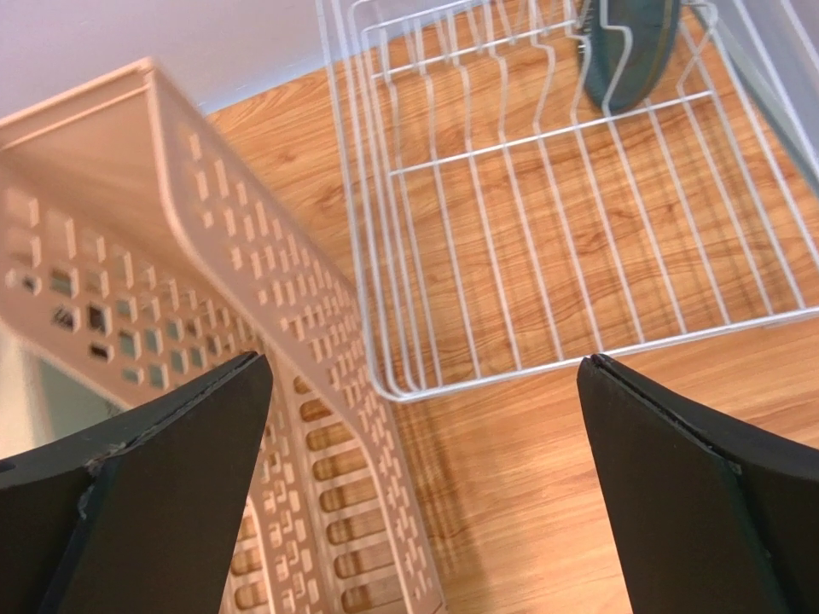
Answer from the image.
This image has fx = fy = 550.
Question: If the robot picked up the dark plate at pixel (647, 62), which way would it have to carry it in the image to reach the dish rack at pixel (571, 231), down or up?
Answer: down

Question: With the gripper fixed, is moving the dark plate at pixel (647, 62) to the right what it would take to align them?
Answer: no

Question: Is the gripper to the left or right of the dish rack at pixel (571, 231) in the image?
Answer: left

